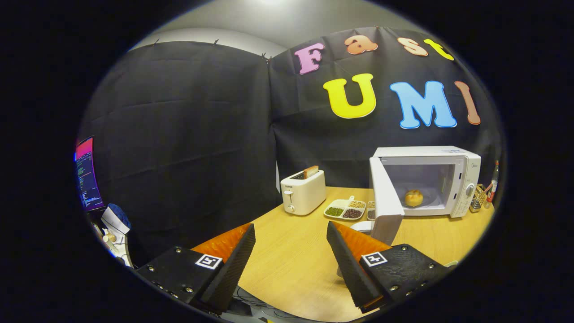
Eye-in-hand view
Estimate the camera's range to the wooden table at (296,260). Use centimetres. roughly 31 centimetres
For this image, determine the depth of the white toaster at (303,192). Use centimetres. roughly 53 centimetres
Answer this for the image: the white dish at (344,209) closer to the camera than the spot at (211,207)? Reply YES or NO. YES
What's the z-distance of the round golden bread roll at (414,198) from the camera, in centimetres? roughly 35 centimetres
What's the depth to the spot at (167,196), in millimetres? roughly 490 millimetres
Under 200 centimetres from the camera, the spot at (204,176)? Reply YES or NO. YES
